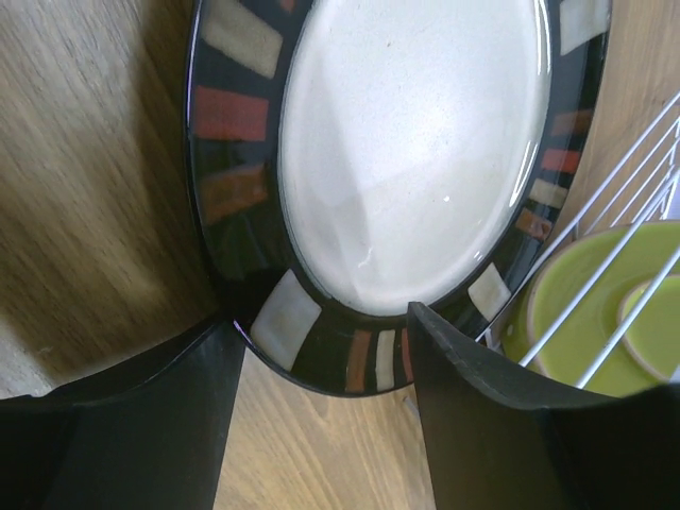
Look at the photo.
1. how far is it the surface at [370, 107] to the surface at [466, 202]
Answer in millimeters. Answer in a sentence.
My estimate is 82 millimetres.
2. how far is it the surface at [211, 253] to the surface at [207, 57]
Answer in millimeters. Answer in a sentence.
My estimate is 46 millimetres.
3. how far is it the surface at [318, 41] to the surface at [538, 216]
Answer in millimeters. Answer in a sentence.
My estimate is 169 millimetres.
